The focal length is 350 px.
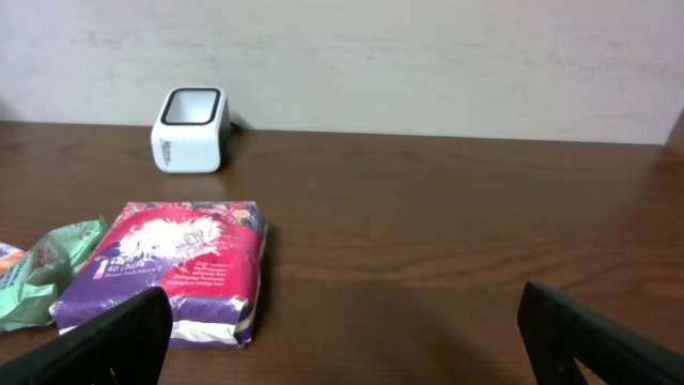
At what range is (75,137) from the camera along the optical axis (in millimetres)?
571

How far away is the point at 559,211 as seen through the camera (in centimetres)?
42.3

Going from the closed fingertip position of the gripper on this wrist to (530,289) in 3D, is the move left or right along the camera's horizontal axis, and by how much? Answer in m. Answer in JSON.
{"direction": "right", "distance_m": 0.051}

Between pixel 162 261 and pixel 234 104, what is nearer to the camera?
pixel 162 261

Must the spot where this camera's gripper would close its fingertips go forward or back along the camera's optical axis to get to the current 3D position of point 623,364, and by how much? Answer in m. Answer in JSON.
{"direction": "back", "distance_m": 0.033}

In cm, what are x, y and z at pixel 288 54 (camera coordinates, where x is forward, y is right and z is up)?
(54.0, -7.9, 21.3)

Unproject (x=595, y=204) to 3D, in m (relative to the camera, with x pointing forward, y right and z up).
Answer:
(0.437, 0.327, -0.018)

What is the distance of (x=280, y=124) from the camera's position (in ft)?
1.982

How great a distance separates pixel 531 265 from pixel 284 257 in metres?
0.244

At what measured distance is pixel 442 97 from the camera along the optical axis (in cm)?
56.9

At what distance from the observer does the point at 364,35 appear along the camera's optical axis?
52.2 centimetres

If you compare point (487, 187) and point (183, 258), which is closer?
point (183, 258)

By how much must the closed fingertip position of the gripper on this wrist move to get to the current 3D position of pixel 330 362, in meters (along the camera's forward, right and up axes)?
(0.156, -0.006, -0.089)

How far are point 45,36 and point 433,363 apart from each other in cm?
70.2

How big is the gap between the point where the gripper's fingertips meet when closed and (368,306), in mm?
210

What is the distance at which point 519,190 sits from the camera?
1.508 feet

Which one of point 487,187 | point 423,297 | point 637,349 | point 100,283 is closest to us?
point 637,349

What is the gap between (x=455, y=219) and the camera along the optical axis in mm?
402

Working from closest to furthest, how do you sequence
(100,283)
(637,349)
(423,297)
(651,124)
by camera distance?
(637,349) < (100,283) < (423,297) < (651,124)

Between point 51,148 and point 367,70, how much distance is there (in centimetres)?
50.8

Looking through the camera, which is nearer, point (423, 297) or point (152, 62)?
point (423, 297)

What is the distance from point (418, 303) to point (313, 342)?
0.096 metres

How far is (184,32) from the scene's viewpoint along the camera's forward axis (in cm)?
52.7

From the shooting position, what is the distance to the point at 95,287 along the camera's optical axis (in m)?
0.234

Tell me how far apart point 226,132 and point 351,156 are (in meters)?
0.193

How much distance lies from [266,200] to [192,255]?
0.579ft

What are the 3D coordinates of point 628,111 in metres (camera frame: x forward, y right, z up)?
(0.570, 0.482, 0.131)
